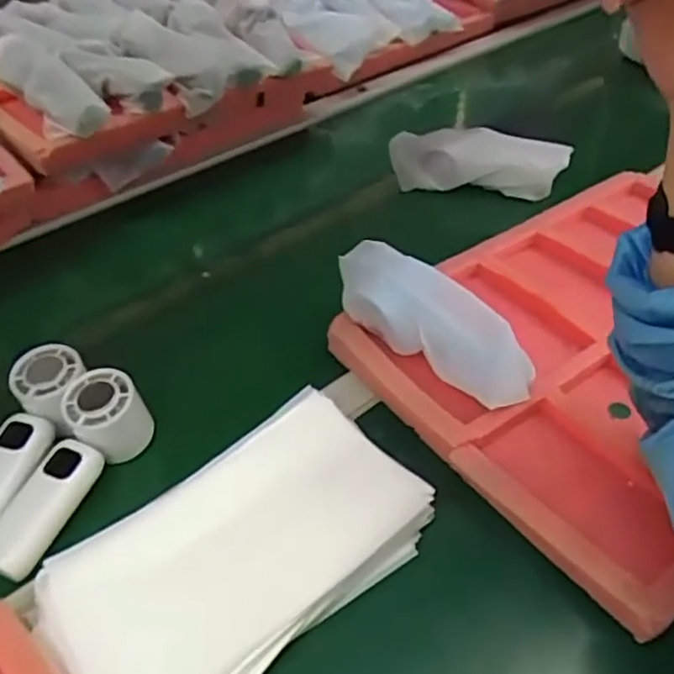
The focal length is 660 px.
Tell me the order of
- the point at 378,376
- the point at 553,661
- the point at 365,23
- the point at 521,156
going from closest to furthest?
the point at 553,661, the point at 378,376, the point at 521,156, the point at 365,23

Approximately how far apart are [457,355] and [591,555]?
173 mm

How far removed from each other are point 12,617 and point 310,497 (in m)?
0.194

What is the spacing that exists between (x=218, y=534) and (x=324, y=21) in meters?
0.780

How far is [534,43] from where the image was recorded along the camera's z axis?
117.7 centimetres

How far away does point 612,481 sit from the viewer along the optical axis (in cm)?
46.3

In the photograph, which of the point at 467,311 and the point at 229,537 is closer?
the point at 229,537

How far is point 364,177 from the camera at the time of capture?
1066 mm

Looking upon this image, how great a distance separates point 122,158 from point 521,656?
0.647 m

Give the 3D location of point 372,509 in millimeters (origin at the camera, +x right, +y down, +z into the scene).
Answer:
(24, 115, 438)

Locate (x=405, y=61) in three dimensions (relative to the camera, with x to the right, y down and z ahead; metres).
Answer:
(0.109, -0.436, 1.040)

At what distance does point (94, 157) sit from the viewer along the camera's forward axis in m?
0.735

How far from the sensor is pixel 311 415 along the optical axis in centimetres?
48.6

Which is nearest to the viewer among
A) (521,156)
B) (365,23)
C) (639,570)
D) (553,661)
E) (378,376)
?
(639,570)

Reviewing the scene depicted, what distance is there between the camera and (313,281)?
2.183 ft

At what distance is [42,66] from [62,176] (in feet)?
0.386

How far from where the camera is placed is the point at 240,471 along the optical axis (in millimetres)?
440

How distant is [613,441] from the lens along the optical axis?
49.2 cm

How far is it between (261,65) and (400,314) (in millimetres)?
427

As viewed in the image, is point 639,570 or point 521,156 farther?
point 521,156

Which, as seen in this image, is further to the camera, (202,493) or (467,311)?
(467,311)

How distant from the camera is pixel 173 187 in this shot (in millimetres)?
825

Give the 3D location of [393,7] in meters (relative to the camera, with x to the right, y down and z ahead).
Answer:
(0.089, -0.518, 1.034)
